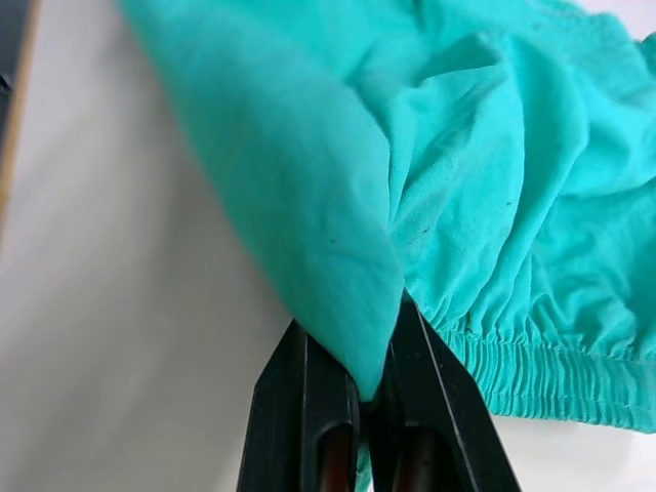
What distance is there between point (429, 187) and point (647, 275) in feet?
0.318

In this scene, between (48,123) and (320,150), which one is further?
(48,123)

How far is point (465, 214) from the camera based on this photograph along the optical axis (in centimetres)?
11.0

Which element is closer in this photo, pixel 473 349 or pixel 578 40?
pixel 473 349

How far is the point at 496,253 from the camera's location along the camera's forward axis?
0.381ft

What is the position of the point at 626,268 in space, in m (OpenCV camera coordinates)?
(0.107, 0.009, 0.142)

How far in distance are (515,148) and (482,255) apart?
0.037 metres

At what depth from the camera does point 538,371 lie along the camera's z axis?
11.5 cm

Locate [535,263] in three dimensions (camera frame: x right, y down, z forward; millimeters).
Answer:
(68, 7, 130)

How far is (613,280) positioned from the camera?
5.49 inches

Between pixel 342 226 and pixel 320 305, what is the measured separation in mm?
14

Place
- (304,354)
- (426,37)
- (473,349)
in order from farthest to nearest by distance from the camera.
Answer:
(426,37), (473,349), (304,354)

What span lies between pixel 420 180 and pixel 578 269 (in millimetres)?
77

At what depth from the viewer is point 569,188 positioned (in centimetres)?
14.3

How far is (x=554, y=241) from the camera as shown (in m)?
0.139

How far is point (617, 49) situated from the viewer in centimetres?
18.5

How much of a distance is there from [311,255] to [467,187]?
0.063 meters

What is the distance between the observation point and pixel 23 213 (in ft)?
0.424

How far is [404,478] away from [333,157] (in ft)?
0.179

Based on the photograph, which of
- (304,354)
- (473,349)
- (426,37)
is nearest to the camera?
(304,354)

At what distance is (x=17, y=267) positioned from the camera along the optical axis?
12.6 cm

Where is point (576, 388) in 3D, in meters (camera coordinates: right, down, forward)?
(0.073, 0.043, 0.116)

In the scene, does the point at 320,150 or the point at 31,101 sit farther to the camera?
the point at 31,101
